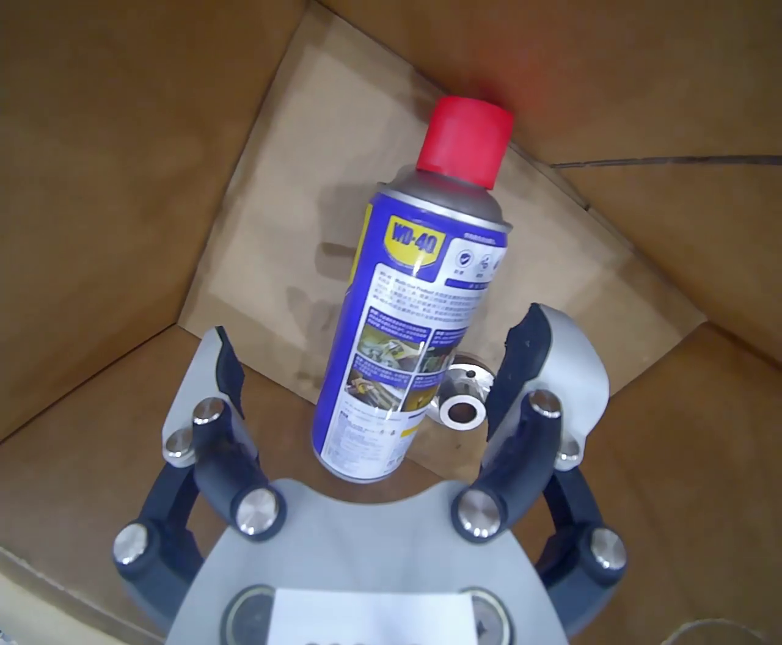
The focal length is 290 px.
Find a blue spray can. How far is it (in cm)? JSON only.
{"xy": [415, 293], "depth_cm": 11.5}
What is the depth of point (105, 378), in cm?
15.8
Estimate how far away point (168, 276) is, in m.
0.170
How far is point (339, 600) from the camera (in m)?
0.045
